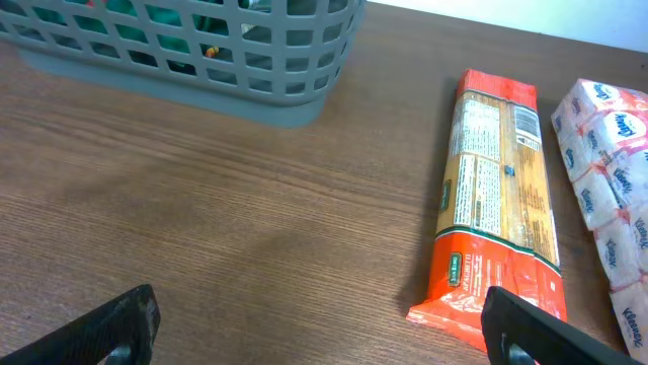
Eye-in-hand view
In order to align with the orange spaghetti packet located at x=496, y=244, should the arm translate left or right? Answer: right
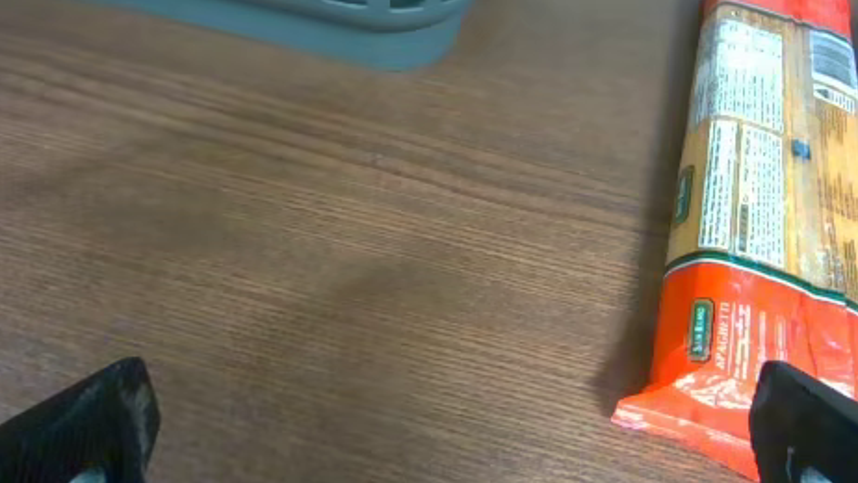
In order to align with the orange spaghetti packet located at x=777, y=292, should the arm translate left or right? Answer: right
